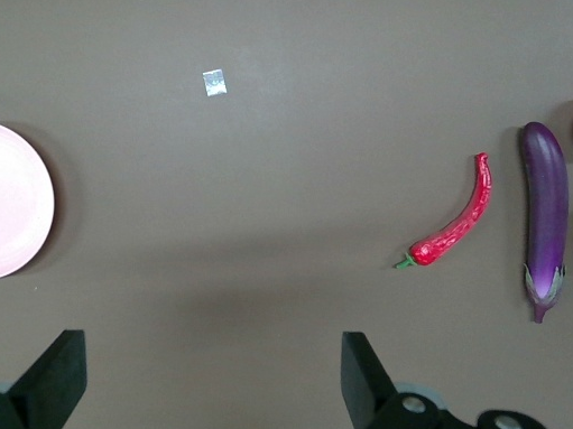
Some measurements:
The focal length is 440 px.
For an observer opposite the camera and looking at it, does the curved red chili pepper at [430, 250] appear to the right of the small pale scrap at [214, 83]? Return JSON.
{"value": "no"}

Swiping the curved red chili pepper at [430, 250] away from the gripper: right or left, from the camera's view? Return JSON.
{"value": "right"}

